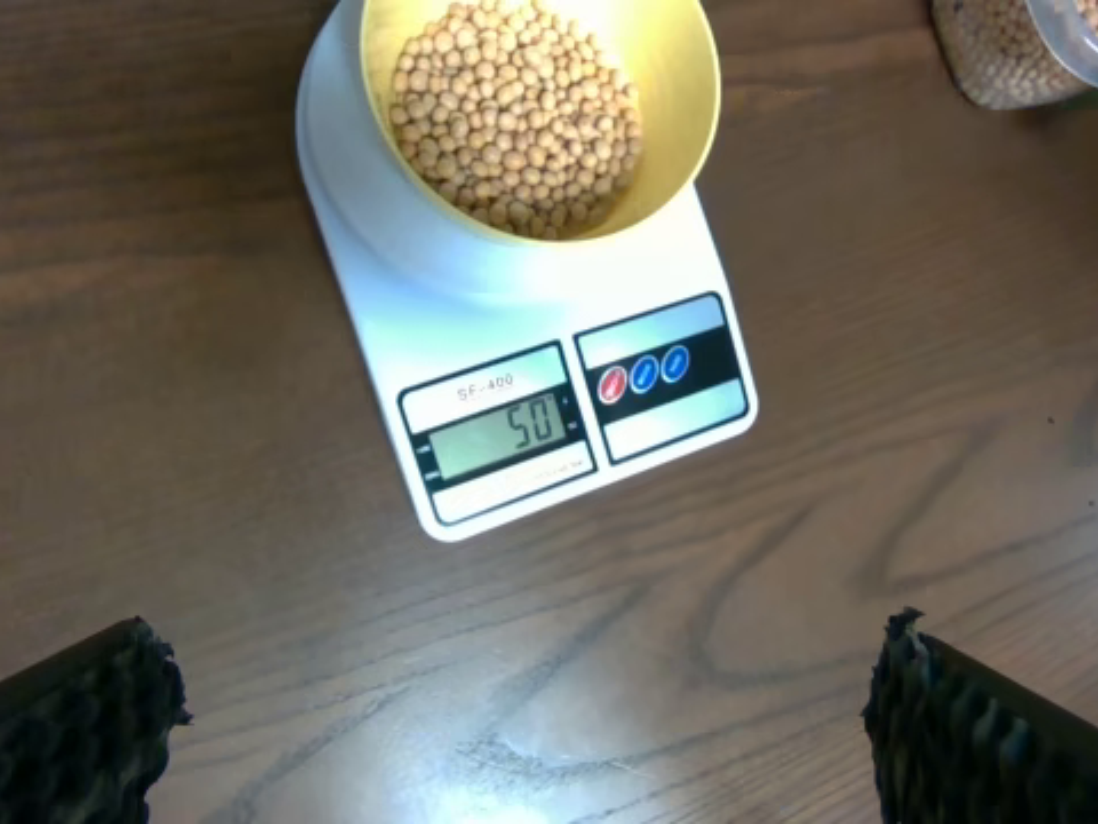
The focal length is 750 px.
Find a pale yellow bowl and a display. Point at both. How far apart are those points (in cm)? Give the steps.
Pale yellow bowl: pixel (653, 37), depth ~ 26.8 cm
Display: pixel (511, 431), depth ~ 29.0 cm
Offset in the image plane ~ 15.2 cm
Depth offset = 29.0 - 26.8 = 2.2 cm
Total distance = sqrt(offset in the image plane**2 + depth offset**2) = sqrt(15.2**2 + 2.2**2) = 15.4 cm
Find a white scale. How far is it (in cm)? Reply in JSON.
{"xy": [557, 355], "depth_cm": 29.4}
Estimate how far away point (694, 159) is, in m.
0.249
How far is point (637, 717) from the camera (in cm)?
31.3
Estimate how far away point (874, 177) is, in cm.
35.9
